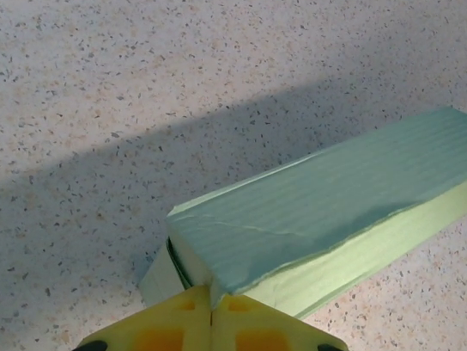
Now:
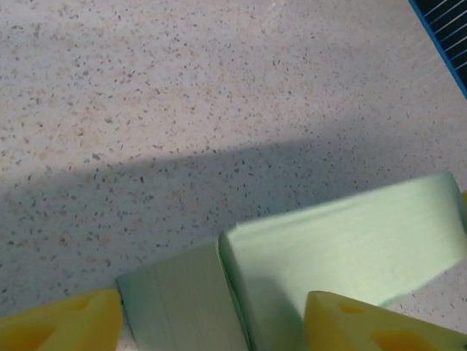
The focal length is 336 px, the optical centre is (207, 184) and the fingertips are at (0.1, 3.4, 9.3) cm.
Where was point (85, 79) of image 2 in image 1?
[91, 61]
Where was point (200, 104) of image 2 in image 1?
[207, 61]
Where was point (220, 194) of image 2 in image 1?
[238, 149]
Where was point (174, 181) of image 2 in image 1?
[191, 144]
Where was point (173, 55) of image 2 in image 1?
[173, 15]
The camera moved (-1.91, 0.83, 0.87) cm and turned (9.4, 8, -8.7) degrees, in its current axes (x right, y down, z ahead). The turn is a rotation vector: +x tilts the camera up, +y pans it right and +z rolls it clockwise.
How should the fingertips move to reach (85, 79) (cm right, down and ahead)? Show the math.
Match in image 1: (91, 61)
Lens distortion: small
Without the rotation = (91, 61) rotated by (-9.4, -8, 8.7) degrees = (60, 96)
Disparity in x = 60 - 85 = -25 px
Pixels from centre = 60 - 207 = -147 px
Depth = (focal length * move right - pixels from centre * move ahead) / disparity = (336 * (-1.91) - (-147) * 0.87) / (-25) = (-641.76 - (-127.89)) / (-25) = -513.87 / (-25) = 20.6 cm
Right of the camera = (x - centre x) * depth / focal length = (85 - 207) * 20.6 / 336 = -7.5 cm
Down from the camera = (y - centre y) * depth / focal length = (79 - 184) * 20.6 / 336 = -6.4 cm
Offset = (right, down, depth) - fingertips = (-7.5, -6.4, 20.6) - (0.1, 3.4, 9.3) = (-7.6, -9.8, 11.3) cm
Would closing now pinch that exact spot? no
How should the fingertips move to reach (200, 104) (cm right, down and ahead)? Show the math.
Match in image 1: (207, 61)
Lens distortion: small
Without the rotation = (207, 61) rotated by (-9.4, -8, 8.7) degrees = (175, 118)
Disparity in x = 175 - 200 = -25 px
Pixels from centre = 175 - 207 = -32 px
Depth = (focal length * move right - pixels from centre * move ahead) / disparity = (336 * (-1.91) - (-32) * 0.87) / (-25) = (-641.76 - (-27.84)) / (-25) = -613.92 / (-25) = 24.6 cm
Right of the camera = (x - centre x) * depth / focal length = (200 - 207) * 24.6 / 336 = -0.5 cm
Down from the camera = (y - centre y) * depth / focal length = (104 - 184) * 24.6 / 336 = -5.9 cm
Offset = (right, down, depth) - fingertips = (-0.5, -5.9, 24.6) - (0.1, 3.4, 9.3) = (-0.6, -9.3, 15.3) cm
Would closing now pinch that exact spot? no
